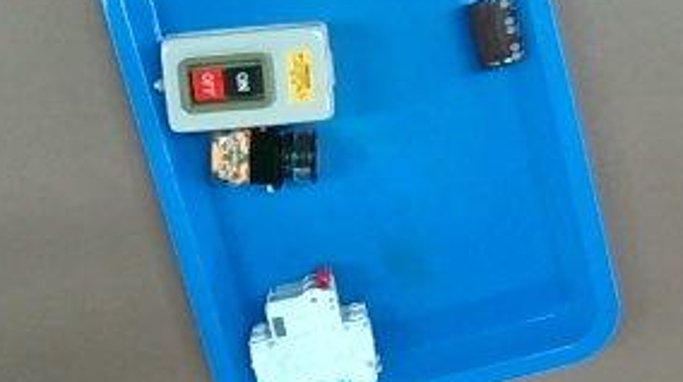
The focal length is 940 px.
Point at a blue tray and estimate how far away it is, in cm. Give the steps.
Pixel: (453, 217)
Edge pixels: (159, 197), (571, 90)
Size in the image = √((571 − 159)² + (197 − 90)²) = 426 px
Actual size ≈ 26.3 cm
Distance from the camera = focal length × actual size / size in the image = 940 × 26.3 / 426 = 58.0 cm
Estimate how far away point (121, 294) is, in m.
0.626
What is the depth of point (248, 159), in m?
0.577
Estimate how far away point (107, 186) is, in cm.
61.4
